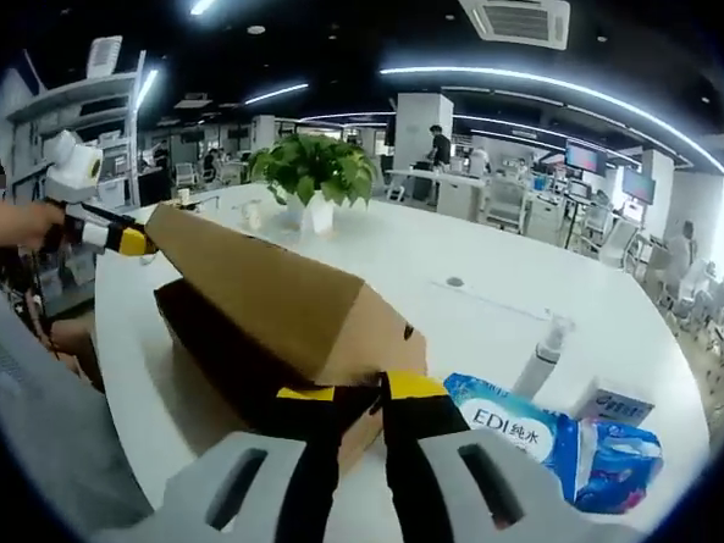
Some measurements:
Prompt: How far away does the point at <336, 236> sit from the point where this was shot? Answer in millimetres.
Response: 730 millimetres

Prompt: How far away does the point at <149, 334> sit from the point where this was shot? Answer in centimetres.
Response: 29.1 centimetres

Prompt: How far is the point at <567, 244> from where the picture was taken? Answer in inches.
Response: 99.3 inches

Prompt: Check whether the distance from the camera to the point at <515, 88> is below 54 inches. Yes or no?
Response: No

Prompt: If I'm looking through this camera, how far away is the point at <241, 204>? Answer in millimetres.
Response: 1086 millimetres

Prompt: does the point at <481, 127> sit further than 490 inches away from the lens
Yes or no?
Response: No

